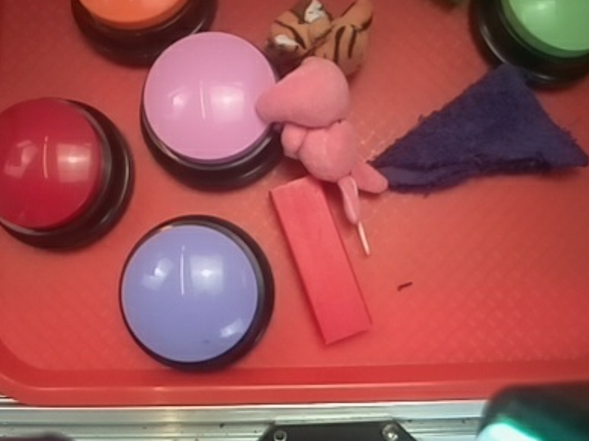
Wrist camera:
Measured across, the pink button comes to 59 mm.
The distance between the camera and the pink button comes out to 255 mm.
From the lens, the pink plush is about 252 mm away.
